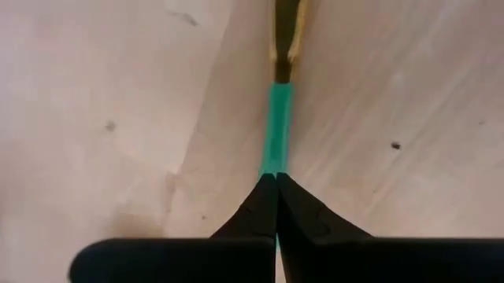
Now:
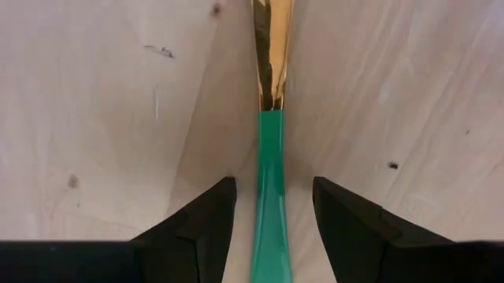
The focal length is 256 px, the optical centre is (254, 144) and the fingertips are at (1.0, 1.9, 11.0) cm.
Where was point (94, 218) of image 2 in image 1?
[125, 154]
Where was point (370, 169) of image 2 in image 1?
[373, 146]
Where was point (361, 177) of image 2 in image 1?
[363, 152]
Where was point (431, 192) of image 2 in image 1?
[430, 175]
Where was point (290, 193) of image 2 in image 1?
[295, 156]
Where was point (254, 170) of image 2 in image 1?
[262, 133]
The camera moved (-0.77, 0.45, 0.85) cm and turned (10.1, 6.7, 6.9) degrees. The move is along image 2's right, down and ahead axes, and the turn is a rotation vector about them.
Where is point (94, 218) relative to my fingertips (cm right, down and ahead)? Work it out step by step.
Same point in image 1: (125, 154)
Lens distortion: small
Without the rotation = (125, 154) rotated by (-10.1, -6.7, -6.9) degrees = (86, 221)
Shift in x = 86 - 94 = -8 px, too small to triangulate
Depth ≈ 9.0 cm
Right of the camera = (x - centre x) × depth / focal length = (94 - 254) × 9.0 / 256 = -5.6 cm
Down from the camera = (y - centre y) × depth / focal length = (218 - 144) × 9.0 / 256 = 2.6 cm
Offset = (right, down, depth) - fingertips = (-5.6, 2.6, 9.0) - (1.0, 1.9, 11.0) = (-6.6, 0.7, -2.0) cm
Between the fingers? no
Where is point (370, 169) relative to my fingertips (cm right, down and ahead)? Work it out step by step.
Same point in image 1: (373, 146)
Lens distortion: small
Without the rotation = (373, 146) rotated by (-10.1, -6.7, -6.9) degrees = (342, 178)
Shift in x = 342 - 370 = -28 px
Pixels from centre = 342 - 254 = 88 px
Depth = (focal length × move right - pixels from centre × move ahead) / shift = (256 × (-0.77) - 88 × 0.85) / (-28) = (-197.12 - 74.8) / (-28) = -271.92 / (-28) = 9.7 cm
Right of the camera = (x - centre x) × depth / focal length = (370 - 254) × 9.7 / 256 = 4.4 cm
Down from the camera = (y - centre y) × depth / focal length = (169 - 144) × 9.7 / 256 = 0.9 cm
Offset = (right, down, depth) - fingertips = (4.4, 0.9, 9.7) - (1.0, 1.9, 11.0) = (3.4, -1.0, -1.3) cm
Between the fingers? maybe
